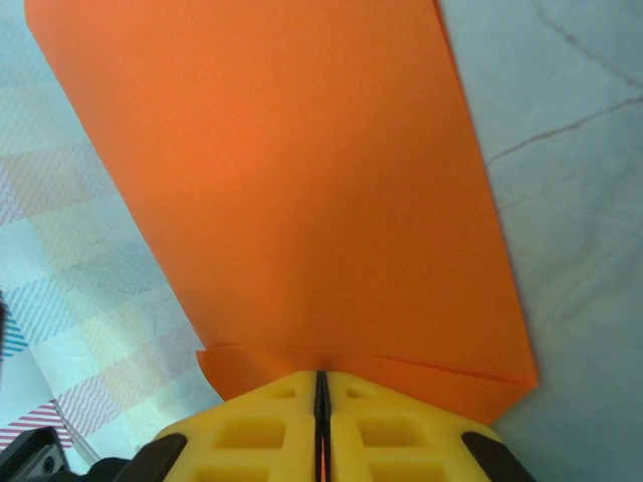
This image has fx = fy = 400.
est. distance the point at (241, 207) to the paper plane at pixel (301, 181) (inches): 0.8
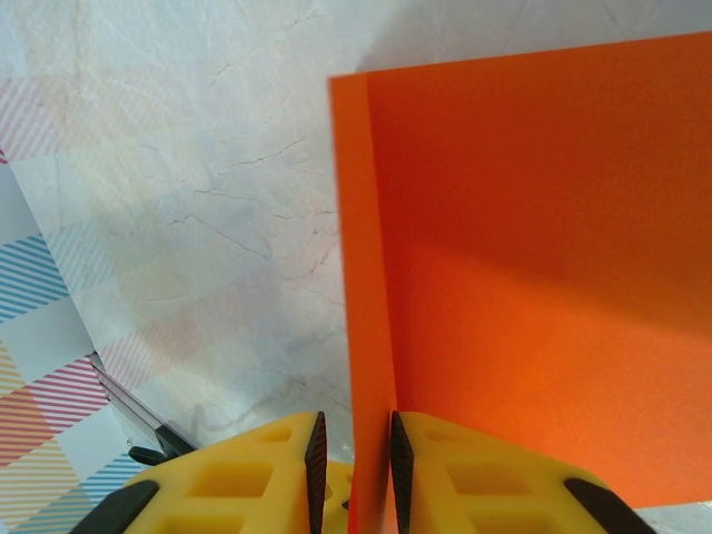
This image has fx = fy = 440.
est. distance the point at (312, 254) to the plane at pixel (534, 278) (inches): 3.5
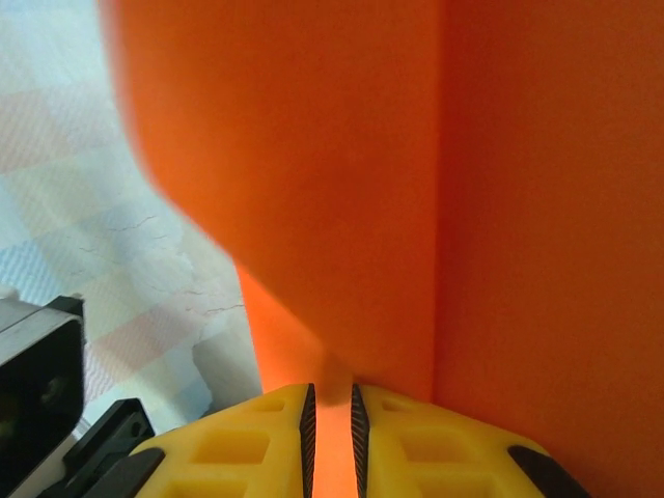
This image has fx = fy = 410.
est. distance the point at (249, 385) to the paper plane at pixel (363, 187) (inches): 3.5
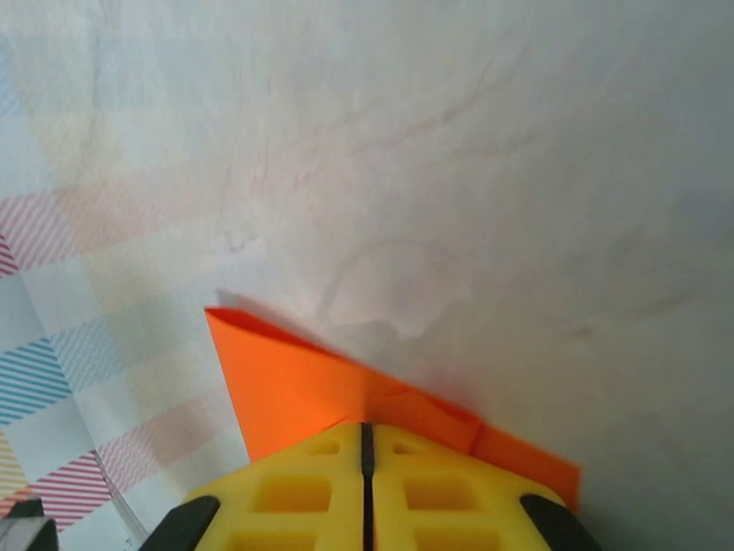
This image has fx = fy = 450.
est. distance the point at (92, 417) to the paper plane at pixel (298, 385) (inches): 18.3
